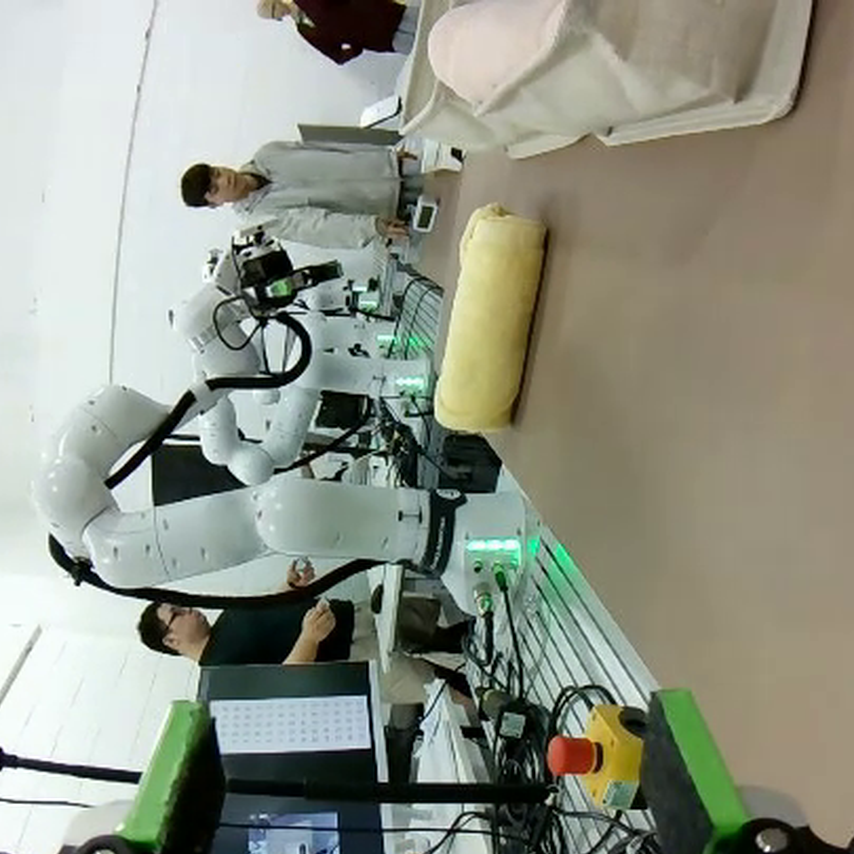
Could you tell me whether the yellow towel would fit into a gap 4 centimeters wide? Yes or no?
no
Determine the distance from the basket @ (671,74) to the yellow towel @ (488,317).
38.9 centimeters
Which is farther out, the basket or the yellow towel?
the yellow towel
Give an estimate of the overall length of the yellow towel.
21.5 centimeters
